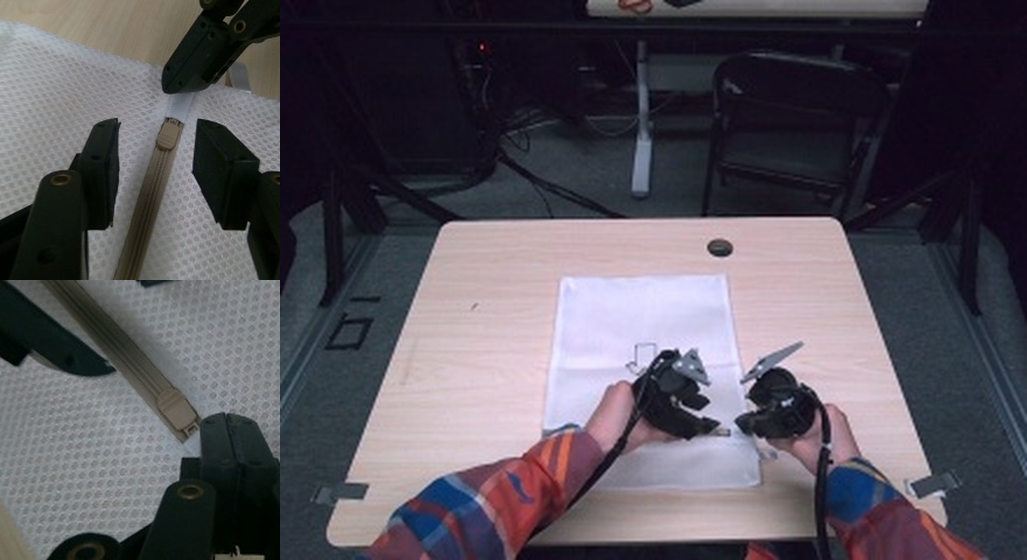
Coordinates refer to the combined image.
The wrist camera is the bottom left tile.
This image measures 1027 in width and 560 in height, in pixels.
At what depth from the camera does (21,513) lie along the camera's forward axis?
146mm

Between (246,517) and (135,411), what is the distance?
77mm

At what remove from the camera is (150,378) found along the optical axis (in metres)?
0.138

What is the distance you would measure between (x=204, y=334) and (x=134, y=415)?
0.151 ft

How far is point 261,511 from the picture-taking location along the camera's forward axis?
0.226ft

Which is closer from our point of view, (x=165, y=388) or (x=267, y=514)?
(x=267, y=514)

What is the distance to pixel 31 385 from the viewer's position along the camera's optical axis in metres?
0.156

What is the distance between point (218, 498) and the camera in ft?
0.233

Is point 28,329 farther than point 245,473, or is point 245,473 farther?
point 28,329

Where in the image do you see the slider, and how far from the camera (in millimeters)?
(177, 412), 131 millimeters

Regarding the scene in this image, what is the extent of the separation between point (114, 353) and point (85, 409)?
2.8cm

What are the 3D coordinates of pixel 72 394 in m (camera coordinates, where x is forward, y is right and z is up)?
(0.149, -0.029, 0.011)

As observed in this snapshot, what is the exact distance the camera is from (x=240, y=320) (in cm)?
13.2

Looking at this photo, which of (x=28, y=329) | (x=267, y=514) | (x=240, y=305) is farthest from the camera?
(x=240, y=305)

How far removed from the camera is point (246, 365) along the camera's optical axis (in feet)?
0.420

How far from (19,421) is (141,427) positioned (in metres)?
0.056

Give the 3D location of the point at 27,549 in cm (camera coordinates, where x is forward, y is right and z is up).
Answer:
(14.3, -4.6, -5.3)

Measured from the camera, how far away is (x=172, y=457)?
0.426 feet
